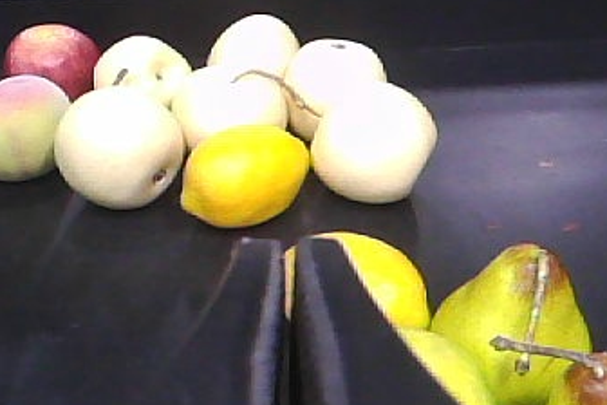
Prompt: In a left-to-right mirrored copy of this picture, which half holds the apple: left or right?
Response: right

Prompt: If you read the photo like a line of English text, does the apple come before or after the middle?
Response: before

